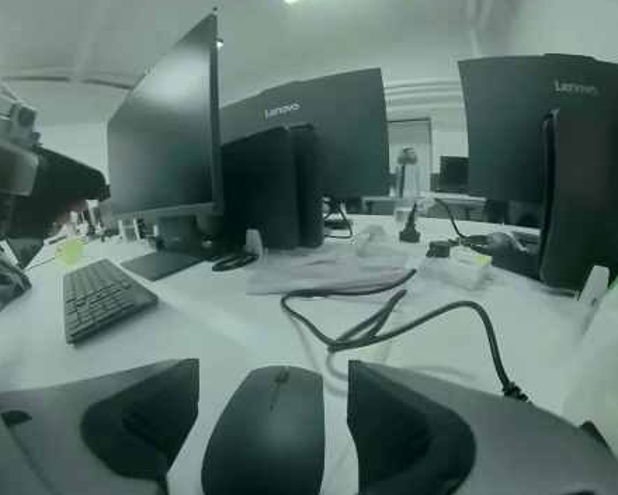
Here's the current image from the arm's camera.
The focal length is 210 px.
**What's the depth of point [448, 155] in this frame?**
about 268.7 cm

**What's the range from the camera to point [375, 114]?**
about 47.5 cm

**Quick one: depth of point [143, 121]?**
about 32.1 cm

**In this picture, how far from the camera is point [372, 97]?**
about 46.5 cm

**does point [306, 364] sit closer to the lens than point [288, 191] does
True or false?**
true

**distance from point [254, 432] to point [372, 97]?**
about 62.6 cm

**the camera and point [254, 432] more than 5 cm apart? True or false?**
true

